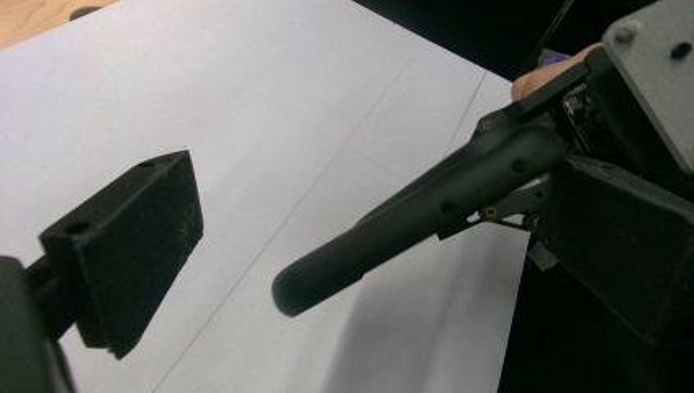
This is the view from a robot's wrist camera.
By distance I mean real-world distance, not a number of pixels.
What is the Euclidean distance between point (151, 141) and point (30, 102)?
~0.104 meters.

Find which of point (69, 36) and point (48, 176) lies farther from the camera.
Point (69, 36).

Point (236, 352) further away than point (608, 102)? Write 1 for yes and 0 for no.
1

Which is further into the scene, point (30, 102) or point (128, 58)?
Point (128, 58).

